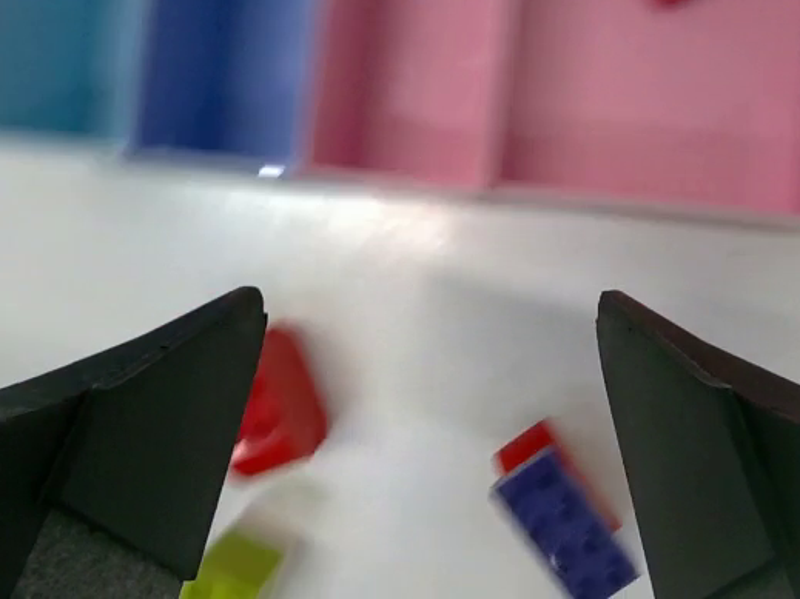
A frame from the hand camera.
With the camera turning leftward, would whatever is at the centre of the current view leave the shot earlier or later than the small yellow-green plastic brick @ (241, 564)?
earlier
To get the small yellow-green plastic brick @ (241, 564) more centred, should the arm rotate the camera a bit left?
yes
